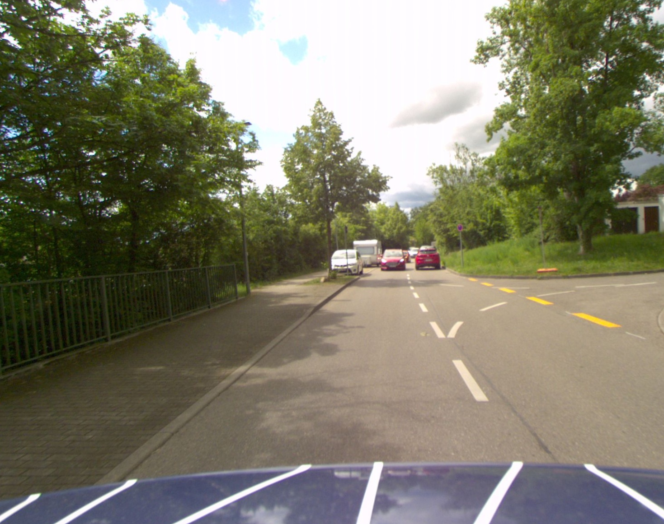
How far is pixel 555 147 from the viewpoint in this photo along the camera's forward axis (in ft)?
59.7

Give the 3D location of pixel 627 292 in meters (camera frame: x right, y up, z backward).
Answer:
(8.32, -0.86, -10.66)

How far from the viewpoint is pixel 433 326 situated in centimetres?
828

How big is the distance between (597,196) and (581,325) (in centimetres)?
1246

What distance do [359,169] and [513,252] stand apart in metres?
11.0

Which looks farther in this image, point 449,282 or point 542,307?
point 449,282

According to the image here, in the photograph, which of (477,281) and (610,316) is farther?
(477,281)

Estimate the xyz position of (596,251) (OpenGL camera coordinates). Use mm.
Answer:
(13088, 508, -18835)

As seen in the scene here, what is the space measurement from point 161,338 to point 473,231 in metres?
35.1

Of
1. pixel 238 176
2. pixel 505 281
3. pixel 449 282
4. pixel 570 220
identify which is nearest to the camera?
pixel 238 176

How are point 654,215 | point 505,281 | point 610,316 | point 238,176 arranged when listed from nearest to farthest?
point 610,316 → point 238,176 → point 505,281 → point 654,215

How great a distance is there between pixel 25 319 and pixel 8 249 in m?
3.78

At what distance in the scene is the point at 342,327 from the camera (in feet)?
29.8

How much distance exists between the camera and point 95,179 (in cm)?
840

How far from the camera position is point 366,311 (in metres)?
11.1

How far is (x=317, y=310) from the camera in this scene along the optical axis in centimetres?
1104

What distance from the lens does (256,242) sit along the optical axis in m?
20.3

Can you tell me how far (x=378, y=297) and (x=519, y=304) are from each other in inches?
171

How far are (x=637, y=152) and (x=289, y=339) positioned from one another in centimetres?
1772

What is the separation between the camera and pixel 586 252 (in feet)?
62.7

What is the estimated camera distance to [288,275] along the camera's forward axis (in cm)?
2711

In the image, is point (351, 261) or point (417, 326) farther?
point (351, 261)

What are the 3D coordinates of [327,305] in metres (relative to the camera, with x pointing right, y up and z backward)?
(-0.06, -1.31, -12.52)
